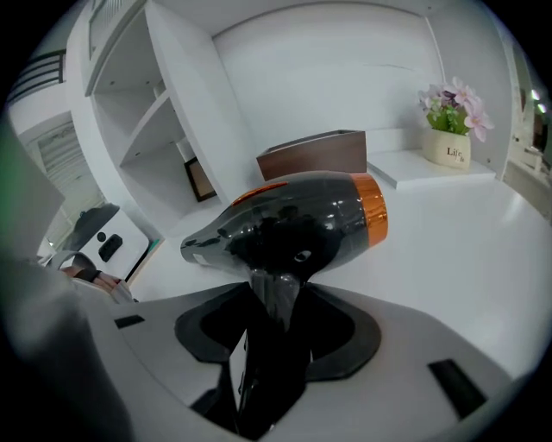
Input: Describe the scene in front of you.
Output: A dark, glossy hair dryer with an orange end is right in front of my gripper, above a white surface. Behind it are a brown box and a light pot of pink flowers, with white shelving around them. At the left, a hand can be seen near a white and black device.
Input: Distance, the spot at pixel column 283, row 287 to the spot seen at column 277, row 310?
Output: 0.7 inches.
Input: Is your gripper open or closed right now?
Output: It looks closed, with its fingers brought together around something.
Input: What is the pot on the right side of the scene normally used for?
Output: It is normally used to hold plants or flowers for decoration.
